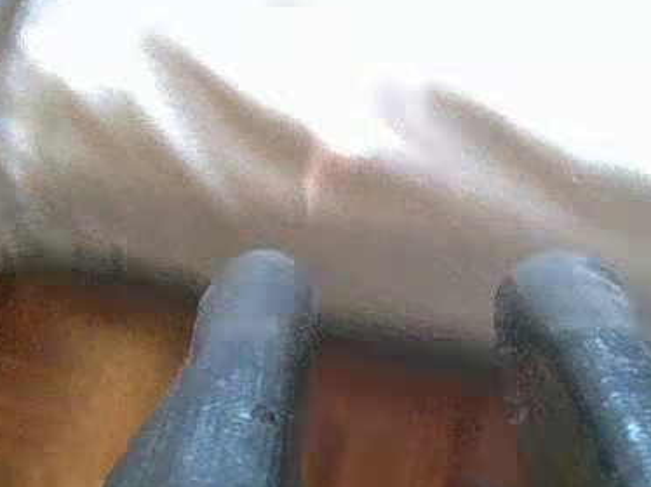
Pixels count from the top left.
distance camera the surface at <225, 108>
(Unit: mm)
329 millimeters
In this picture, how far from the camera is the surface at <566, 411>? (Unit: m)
0.070 meters
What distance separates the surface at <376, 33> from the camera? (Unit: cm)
31.2 centimeters
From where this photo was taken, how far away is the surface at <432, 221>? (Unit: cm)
32.2 centimeters
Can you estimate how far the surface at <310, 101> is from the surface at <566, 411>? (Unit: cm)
26.3 centimeters
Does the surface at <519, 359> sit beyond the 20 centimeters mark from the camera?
No
